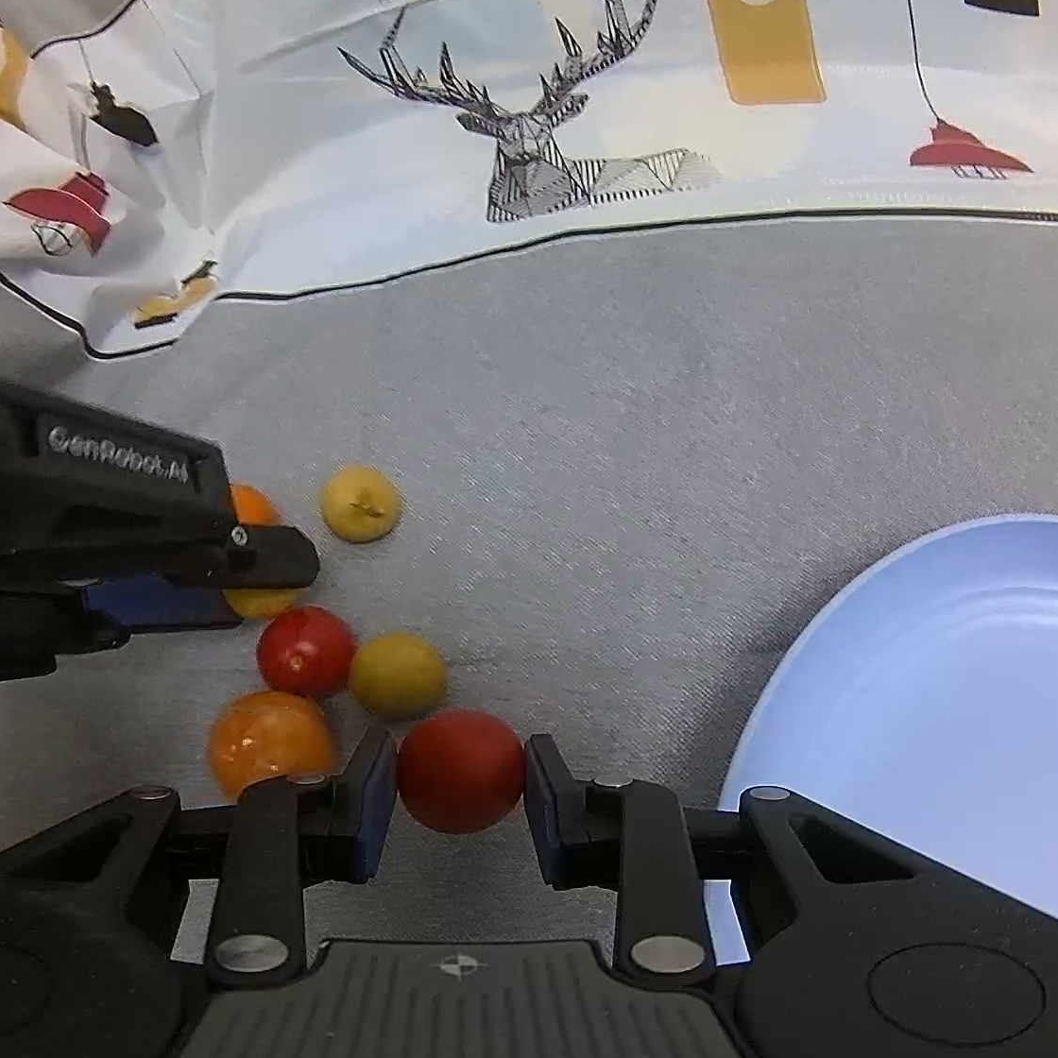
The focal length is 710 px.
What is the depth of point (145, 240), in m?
0.401
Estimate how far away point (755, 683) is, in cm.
19.1
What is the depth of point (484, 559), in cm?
23.7
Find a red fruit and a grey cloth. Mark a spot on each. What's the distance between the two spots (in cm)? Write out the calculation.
Red fruit: at (459, 761), depth ≈ 13.1 cm
Grey cloth: at (648, 446), depth ≈ 23.9 cm
Gap across the image ≈ 10.5 cm
Depth gap = 23.9 − 13.1 = 10.8 cm
Straight-line distance = √(gap across the image² + depth gap²) = √(10.5² + 10.8²) = 15.1 cm
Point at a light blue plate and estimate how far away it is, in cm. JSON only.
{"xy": [1005, 698], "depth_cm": 15.5}
